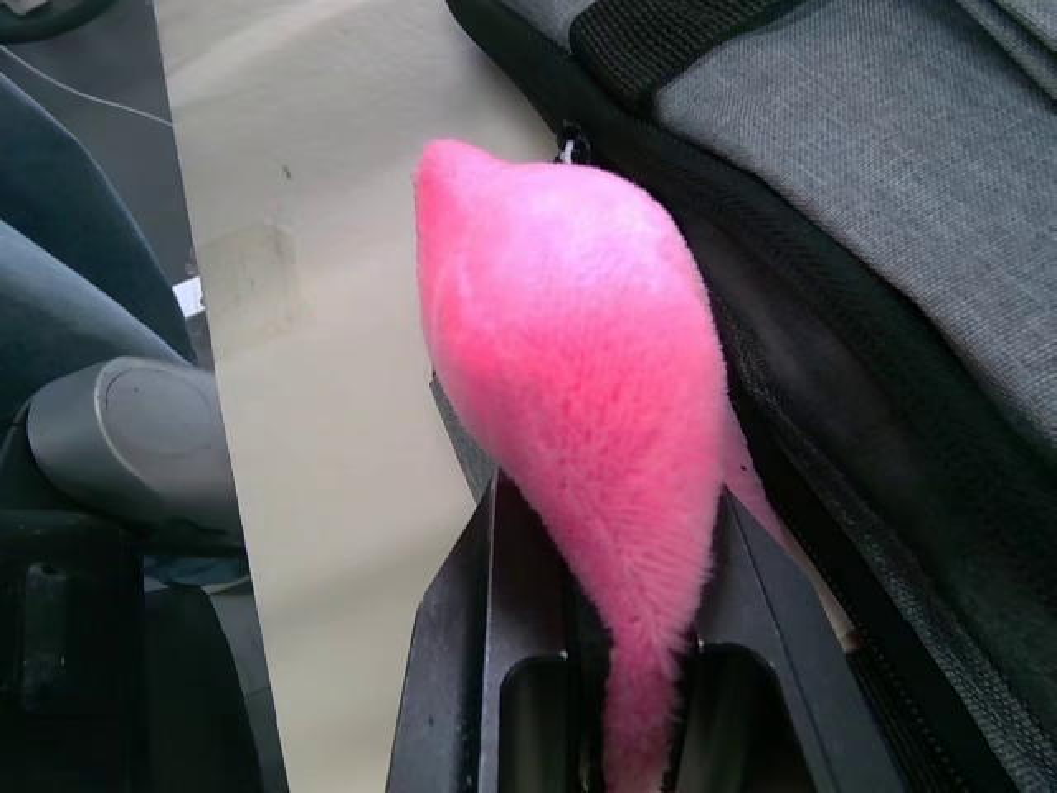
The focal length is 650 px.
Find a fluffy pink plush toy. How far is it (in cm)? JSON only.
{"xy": [573, 342], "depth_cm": 6.0}
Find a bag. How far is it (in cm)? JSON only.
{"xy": [849, 157], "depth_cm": 9.4}
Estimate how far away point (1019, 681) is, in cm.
8.4
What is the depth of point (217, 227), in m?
0.183
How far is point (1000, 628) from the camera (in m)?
0.085
